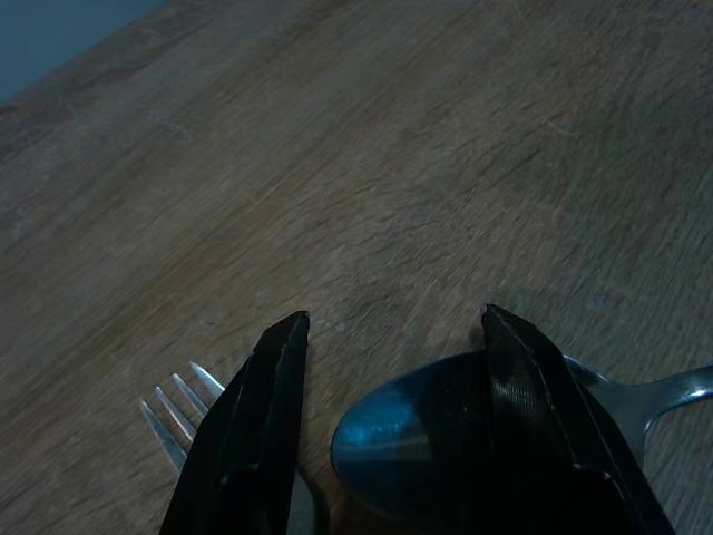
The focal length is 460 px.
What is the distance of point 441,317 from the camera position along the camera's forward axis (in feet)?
0.422

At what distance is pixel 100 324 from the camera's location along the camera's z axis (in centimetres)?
15.9

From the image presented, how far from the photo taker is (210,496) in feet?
0.201

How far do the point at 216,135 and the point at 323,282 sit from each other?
10.9 centimetres

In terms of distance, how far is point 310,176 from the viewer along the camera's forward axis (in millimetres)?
179

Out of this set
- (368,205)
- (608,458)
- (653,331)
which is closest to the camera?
(608,458)

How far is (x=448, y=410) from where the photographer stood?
0.346ft

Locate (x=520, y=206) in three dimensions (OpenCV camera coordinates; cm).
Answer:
(5.1, -1.9, 14.4)

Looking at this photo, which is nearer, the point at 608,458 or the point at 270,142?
the point at 608,458

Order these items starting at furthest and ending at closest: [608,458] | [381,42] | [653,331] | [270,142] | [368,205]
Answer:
[381,42], [270,142], [368,205], [653,331], [608,458]

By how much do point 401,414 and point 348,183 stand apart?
93mm

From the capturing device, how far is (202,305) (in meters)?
0.153

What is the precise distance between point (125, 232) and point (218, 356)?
8.2 cm

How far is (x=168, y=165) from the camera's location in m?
0.208

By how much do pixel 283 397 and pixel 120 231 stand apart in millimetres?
140

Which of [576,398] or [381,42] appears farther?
[381,42]

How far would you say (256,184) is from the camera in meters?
0.184

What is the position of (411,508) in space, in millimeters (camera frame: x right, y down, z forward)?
(11, 51, 96)

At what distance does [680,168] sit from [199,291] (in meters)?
0.159

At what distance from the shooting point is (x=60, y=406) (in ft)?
0.464

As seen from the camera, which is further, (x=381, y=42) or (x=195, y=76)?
(x=195, y=76)

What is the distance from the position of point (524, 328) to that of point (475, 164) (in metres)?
0.082

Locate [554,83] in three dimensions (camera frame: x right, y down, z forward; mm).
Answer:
(76, -71, 176)
